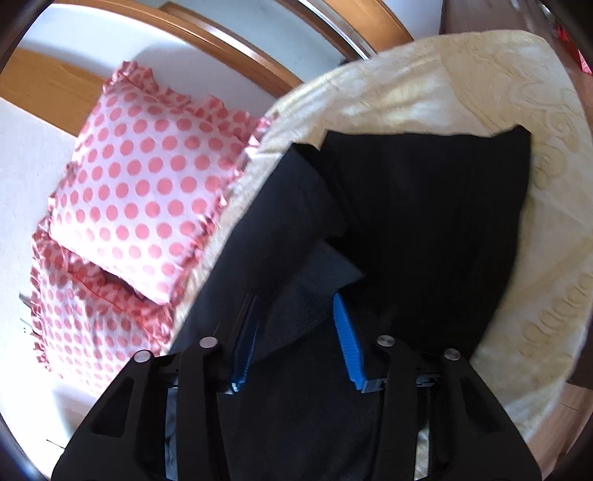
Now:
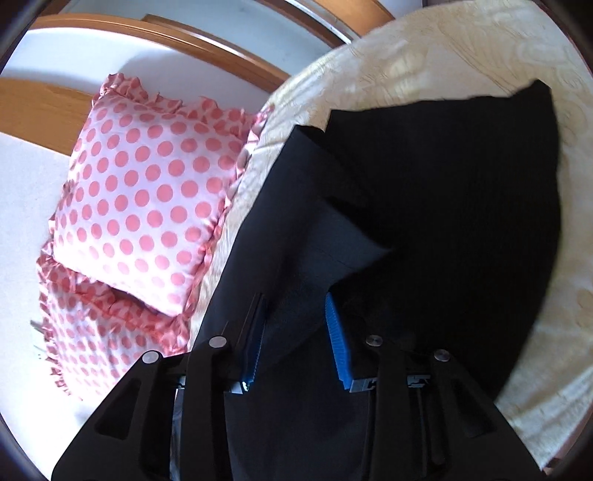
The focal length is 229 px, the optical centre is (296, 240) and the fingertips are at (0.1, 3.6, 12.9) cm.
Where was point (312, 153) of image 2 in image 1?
[303, 171]
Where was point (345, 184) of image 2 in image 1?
[327, 205]
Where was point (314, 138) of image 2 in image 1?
[307, 157]
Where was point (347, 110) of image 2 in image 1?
[341, 132]
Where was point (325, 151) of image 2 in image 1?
[315, 171]
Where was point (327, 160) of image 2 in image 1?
[317, 180]
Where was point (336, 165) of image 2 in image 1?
[322, 185]
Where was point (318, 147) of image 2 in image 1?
[310, 166]
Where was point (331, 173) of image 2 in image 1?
[316, 193]
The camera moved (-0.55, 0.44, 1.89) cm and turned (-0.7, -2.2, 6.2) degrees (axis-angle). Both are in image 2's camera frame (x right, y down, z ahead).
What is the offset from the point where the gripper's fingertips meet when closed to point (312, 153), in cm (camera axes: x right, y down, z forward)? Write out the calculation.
Match in image 1: (303, 171)
Lens distortion: too large to triangulate
Estimated depth ≈ 15.0 cm
Right of the camera ≈ 1.1 cm
Down from the camera ≈ -6.0 cm
From the fingertips = (right, down, depth) - fingertips = (1.1, -6.0, 15.0) - (0.1, 3.6, 12.9) = (1.0, -9.6, 2.1) cm
Between the fingers? no
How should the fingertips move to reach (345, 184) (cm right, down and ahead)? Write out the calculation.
Match in image 1: (327, 205)
Lens distortion: too large to triangulate
Estimated depth ≈ 13.6 cm
Right of the camera ≈ 3.0 cm
Down from the camera ≈ -3.5 cm
From the fingertips = (right, down, depth) - fingertips = (3.0, -3.5, 13.6) - (0.1, 3.6, 12.9) = (2.9, -7.1, 0.7) cm
Between the fingers? no
